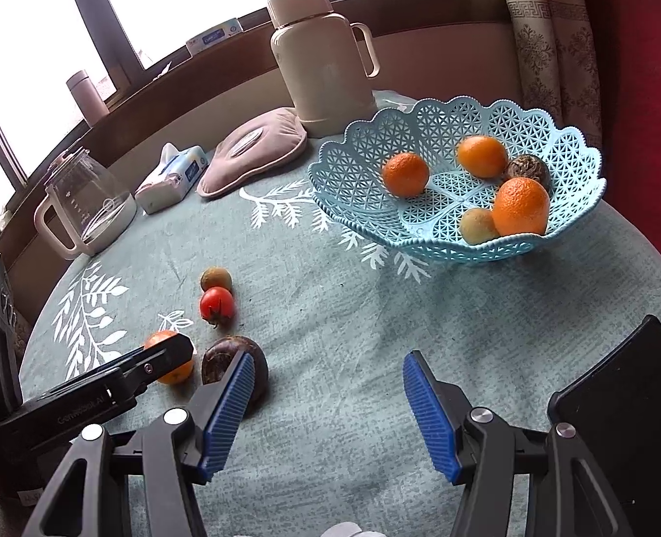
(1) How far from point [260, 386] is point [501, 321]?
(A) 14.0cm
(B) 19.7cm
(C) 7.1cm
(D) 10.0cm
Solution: A
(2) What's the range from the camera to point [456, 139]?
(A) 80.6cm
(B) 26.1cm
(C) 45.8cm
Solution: B
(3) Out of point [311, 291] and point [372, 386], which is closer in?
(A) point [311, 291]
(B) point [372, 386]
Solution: B
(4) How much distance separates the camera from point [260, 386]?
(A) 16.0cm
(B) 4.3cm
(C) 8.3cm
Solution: A
